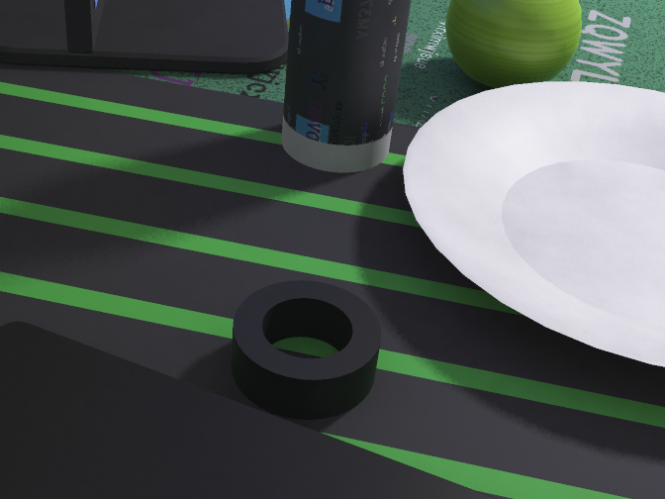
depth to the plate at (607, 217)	45.5cm
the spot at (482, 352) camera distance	38.0cm
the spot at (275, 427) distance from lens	32.4cm
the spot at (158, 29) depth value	55.3cm
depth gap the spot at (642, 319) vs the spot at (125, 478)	9.7cm
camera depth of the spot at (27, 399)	32.3cm
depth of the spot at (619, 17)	65.2cm
